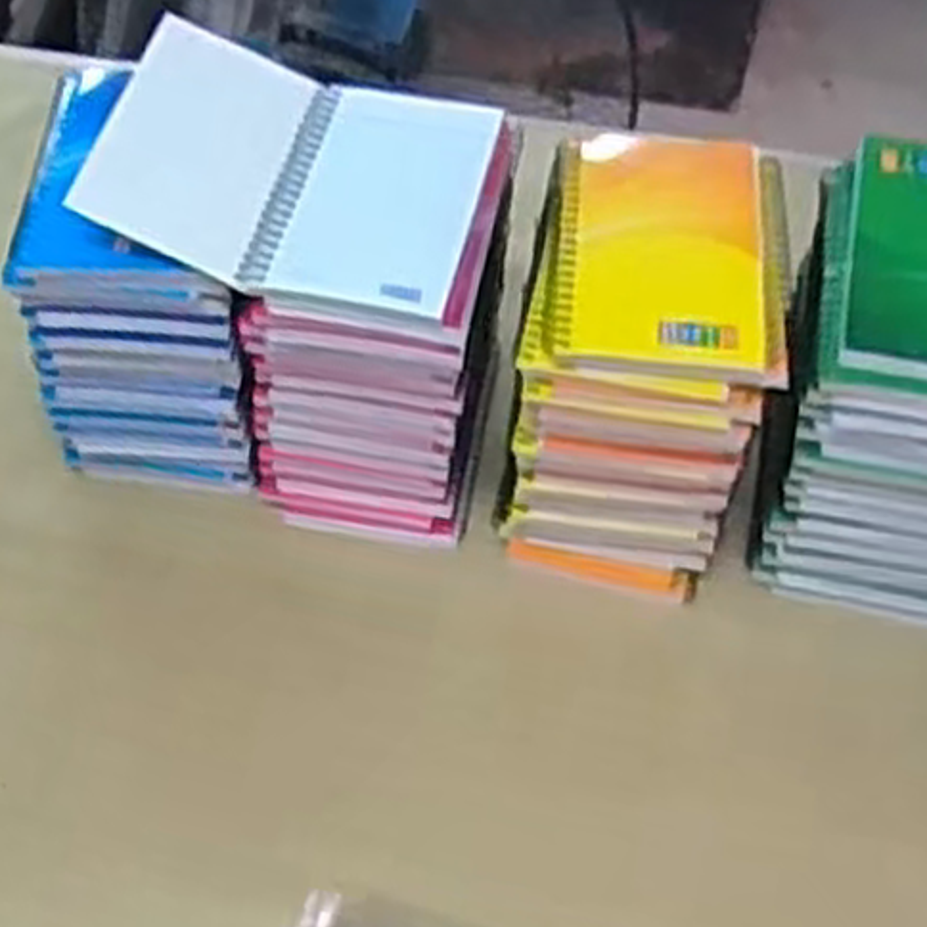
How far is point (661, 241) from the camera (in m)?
0.64
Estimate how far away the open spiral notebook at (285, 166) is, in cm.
65.7
